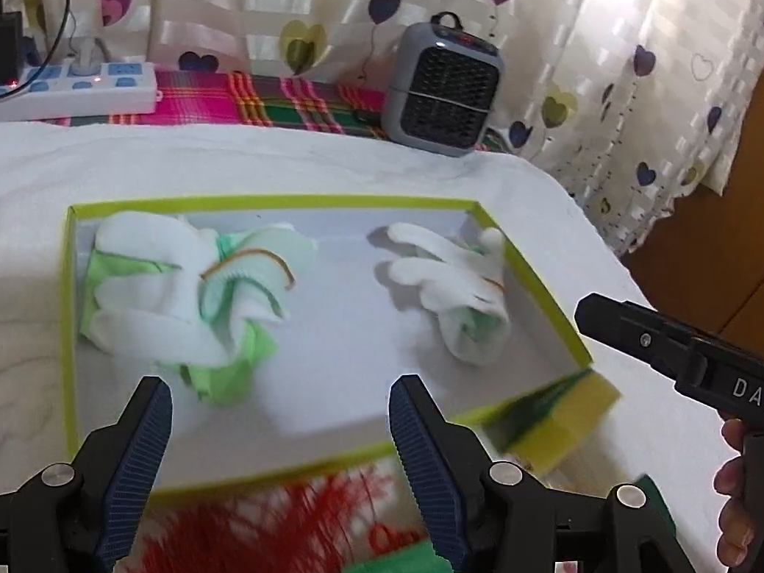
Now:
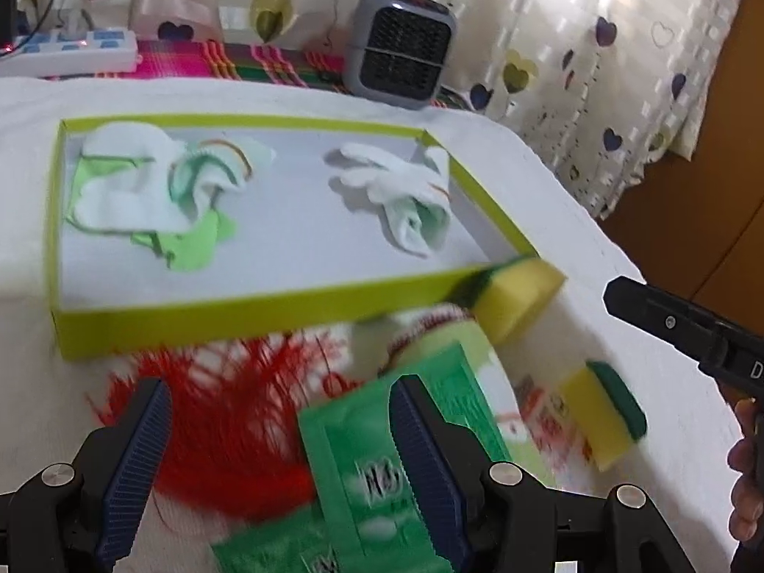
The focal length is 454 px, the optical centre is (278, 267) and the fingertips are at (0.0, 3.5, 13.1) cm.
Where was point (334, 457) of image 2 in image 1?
out of view
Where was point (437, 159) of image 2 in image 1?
[493, 245]
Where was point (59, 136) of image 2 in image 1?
[68, 226]
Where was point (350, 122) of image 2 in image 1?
[398, 195]
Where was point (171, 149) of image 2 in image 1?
[200, 253]
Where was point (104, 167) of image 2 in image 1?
[122, 266]
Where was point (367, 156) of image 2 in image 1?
[417, 241]
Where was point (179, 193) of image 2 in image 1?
[212, 314]
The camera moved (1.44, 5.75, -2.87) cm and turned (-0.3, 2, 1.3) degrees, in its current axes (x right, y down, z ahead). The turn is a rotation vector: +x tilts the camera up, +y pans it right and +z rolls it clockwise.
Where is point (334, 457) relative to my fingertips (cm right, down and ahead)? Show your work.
Same point in image 1: out of view, so can't triangulate
Estimated depth ≈ 15.8 cm
Right of the camera ≈ 2.1 cm
Down from the camera ≈ 7.1 cm
Offset = (right, down, depth) - fingertips = (2.1, 7.1, 15.8) - (0.0, 3.5, 13.1) = (2.1, 3.6, 2.7) cm
Is that point where the fingertips would close? no
